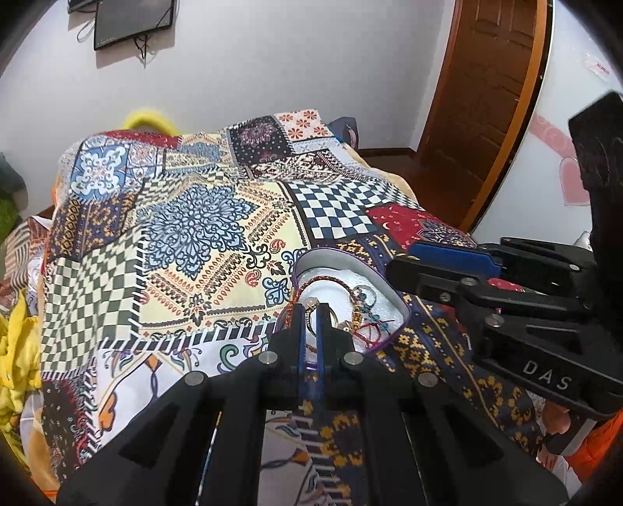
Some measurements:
Query: Which one is less deep in the scene, the spot at pixel 446,298 or the spot at pixel 285,392?
Result: spot at pixel 285,392
Query: Looking at this photo, would you say the spot at pixel 407,390 is nearer to the camera than the spot at pixel 270,217? Yes or no?
Result: yes
Query: For the log: distance between the spot at pixel 285,392 and the spot at pixel 434,341 (meters)? Just the number.
Result: 0.161
Query: In this picture, how far from the camera is the spot at pixel 331,184 (meters)? Just the number.
Result: 0.333
Query: Tell me the distance from the viewpoint to the spot at pixel 357,216. Give it in meters. Just the number.
Result: 0.288
Query: What distance is the spot at pixel 434,341 from the camera at (meters)? Just the number.
Result: 0.177
